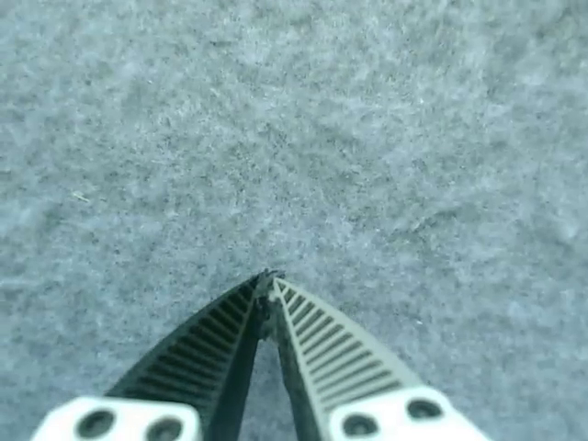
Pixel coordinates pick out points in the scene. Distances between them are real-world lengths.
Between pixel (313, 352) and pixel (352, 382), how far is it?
~13 mm
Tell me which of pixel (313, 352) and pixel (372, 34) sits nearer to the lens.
pixel (313, 352)
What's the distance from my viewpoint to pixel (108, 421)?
~73 mm
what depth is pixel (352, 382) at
~87 mm
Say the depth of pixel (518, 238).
~134 mm
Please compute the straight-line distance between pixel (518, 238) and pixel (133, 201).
~126 mm
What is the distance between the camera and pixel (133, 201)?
~137 mm
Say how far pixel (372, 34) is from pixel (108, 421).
~133 mm
